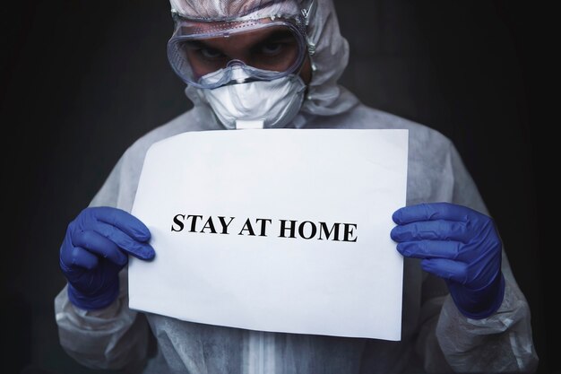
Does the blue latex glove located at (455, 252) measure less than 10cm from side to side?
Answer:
Yes.
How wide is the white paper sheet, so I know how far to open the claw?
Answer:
About 27.7cm.
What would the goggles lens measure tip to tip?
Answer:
About 16.0cm.
